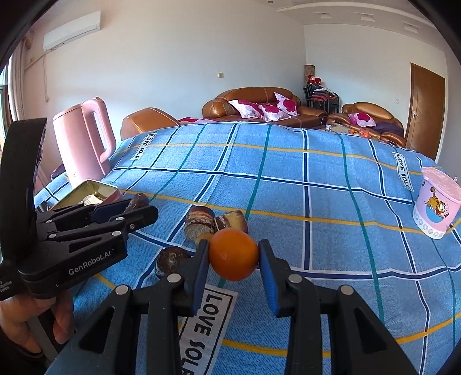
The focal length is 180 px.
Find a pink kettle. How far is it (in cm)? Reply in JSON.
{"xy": [83, 155], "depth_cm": 31.5}
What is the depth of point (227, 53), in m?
2.126
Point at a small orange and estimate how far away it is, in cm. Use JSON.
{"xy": [234, 253], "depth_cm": 10.6}
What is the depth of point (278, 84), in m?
2.958
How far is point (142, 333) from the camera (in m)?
0.100
